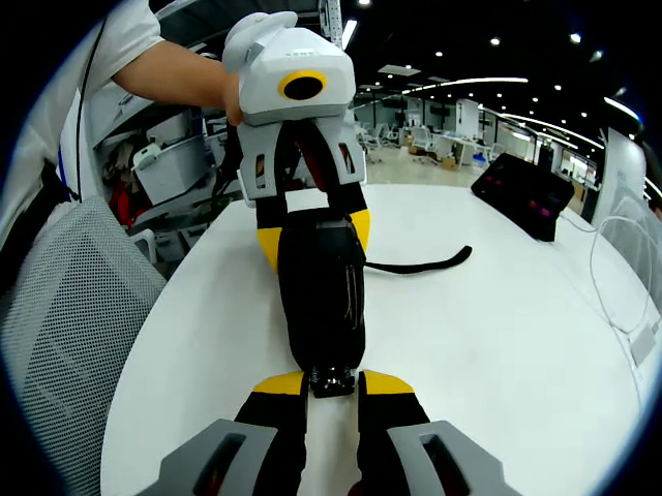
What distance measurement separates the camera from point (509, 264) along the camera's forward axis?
0.207 metres

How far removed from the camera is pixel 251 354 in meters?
0.145

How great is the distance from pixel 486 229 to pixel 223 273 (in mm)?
368

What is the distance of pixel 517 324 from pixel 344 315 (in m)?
0.166

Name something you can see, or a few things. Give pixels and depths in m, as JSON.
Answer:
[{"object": "case", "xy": [323, 290], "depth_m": 0.110}]

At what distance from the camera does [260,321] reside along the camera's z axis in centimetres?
17.1

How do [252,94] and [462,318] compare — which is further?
[462,318]

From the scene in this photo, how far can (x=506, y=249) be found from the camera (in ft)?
0.758

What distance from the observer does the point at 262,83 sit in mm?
91

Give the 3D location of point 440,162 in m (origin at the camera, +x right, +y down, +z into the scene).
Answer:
(1.954, -1.828, 3.402)

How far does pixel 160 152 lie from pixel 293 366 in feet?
3.708

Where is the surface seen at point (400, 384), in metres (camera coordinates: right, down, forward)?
(0.030, 0.056, 0.084)

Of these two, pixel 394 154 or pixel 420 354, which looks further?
pixel 394 154

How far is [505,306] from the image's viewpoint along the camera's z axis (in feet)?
0.523

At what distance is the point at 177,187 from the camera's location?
0.858 metres

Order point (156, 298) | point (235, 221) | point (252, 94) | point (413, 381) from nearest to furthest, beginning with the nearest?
point (252, 94), point (413, 381), point (156, 298), point (235, 221)

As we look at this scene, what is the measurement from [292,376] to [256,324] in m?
0.085

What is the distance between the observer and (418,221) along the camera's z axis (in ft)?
0.980
